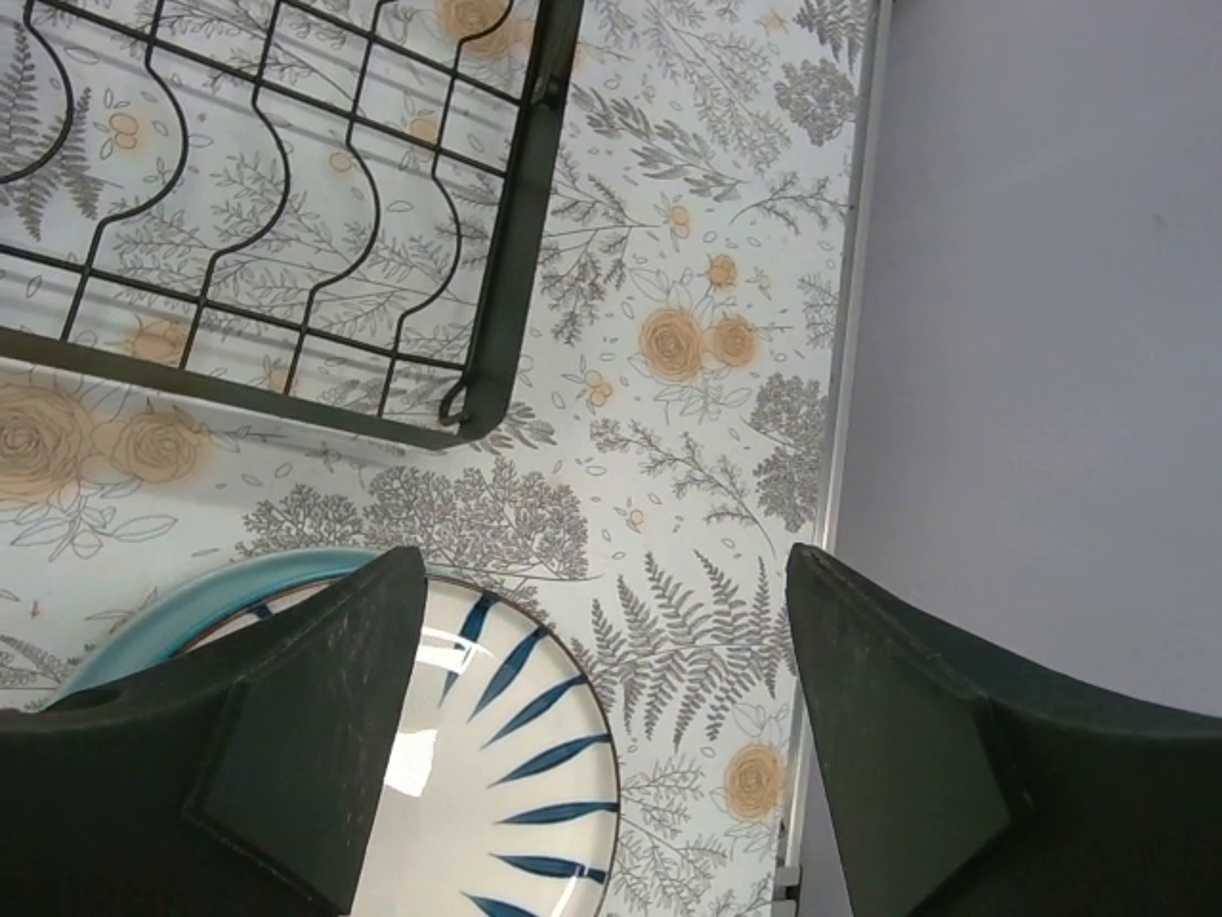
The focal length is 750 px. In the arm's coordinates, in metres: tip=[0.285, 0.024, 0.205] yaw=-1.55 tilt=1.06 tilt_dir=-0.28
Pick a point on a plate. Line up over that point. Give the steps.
Plate: at (499, 810)
Where the gripper would land: (396, 554)
Error right in the image ≈ 0.040 m
Error up in the image ≈ -0.104 m
Image right, in the arm's axes = (cos(yaw), sin(yaw)) = (cos(-1.55), sin(-1.55)) = (0.021, -1.000)
Image up, in the arm's axes = (-sin(yaw), cos(yaw)) = (1.000, 0.021)
Move = error right · image right + error up · image up = 0.040 · (0.021, -1.000) + (-0.104) · (1.000, 0.021) = (-0.103, -0.042) m
Target = tip + move = (0.285, 0.024) + (-0.103, -0.042) = (0.182, -0.018) m
Length of the move = √((-0.103)² + (-0.042)²) = 0.111 m
Lined up already (within 0.02 m)? 0.111 ≥ 0.02, so no
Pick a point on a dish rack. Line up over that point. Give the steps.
Dish rack: at (273, 205)
Where the gripper would land: (396, 554)
Error right in the image ≈ -0.056 m
Error up in the image ≈ 0.142 m
Image right, in the arm's axes = (cos(yaw), sin(yaw)) = (cos(-1.55), sin(-1.55)) = (0.021, -1.000)
Image up, in the arm's axes = (-sin(yaw), cos(yaw)) = (1.000, 0.021)
Move = error right · image right + error up · image up = -0.056 · (0.021, -1.000) + 0.142 · (1.000, 0.021) = (0.141, 0.059) m
Target = tip + move = (0.285, 0.024) + (0.141, 0.059) = (0.426, 0.083) m
Length of the move = √(0.141² + 0.059²) = 0.153 m
Lined up already (within 0.02 m)? 0.153 ≥ 0.02, so no
